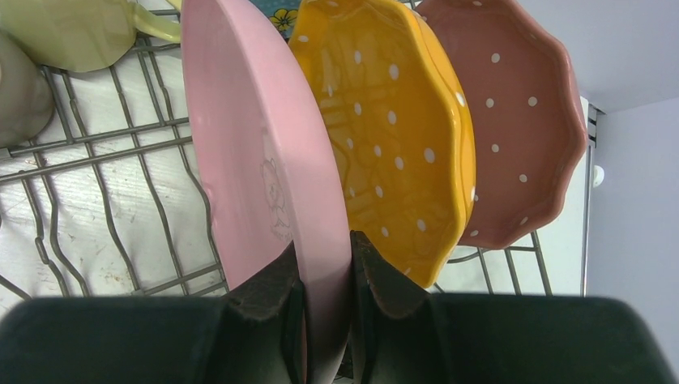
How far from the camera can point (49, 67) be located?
0.23 meters

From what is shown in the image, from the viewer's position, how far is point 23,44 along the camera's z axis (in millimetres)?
201

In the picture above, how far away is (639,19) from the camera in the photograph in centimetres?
39.5

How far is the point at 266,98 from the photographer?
9.1 cm

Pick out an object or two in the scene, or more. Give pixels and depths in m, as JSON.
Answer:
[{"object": "orange plate", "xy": [394, 134], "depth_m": 0.203}]

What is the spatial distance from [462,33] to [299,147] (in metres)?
0.21

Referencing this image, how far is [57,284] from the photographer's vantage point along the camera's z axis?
0.23m

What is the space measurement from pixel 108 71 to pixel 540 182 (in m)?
0.31

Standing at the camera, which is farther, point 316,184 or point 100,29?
point 100,29

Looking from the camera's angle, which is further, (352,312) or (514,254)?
(514,254)

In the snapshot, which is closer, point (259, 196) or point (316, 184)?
point (316, 184)

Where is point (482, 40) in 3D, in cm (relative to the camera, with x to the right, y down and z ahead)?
(9.7, -10.3, 23.8)

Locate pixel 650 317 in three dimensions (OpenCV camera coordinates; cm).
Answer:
(44.7, 18.1, 50.3)

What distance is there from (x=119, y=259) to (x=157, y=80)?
0.14 metres

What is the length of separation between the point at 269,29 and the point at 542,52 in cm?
17.1

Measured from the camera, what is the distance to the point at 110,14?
201 millimetres

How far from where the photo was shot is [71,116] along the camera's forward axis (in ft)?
0.79

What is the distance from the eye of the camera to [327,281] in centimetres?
9.5
